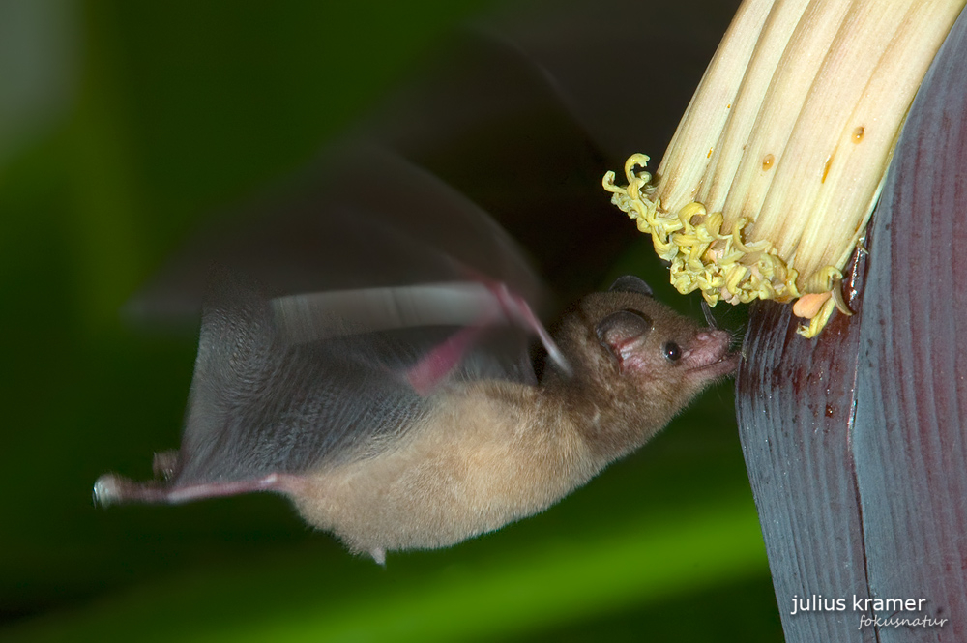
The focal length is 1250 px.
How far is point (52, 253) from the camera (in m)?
0.20
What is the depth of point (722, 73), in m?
0.14
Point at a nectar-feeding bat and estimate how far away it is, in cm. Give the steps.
Pixel: (424, 394)
Endpoints: (95, 485), (733, 355)
Span in the image = sqrt((733 - 95)^2 + (485 - 355)^2) = 651 px
Physical span: about 8.8 cm
Distance from the camera = focal length * physical span / span in the image = 1250 * 8.8 / 651 = 16.9 cm
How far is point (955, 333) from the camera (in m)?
0.12
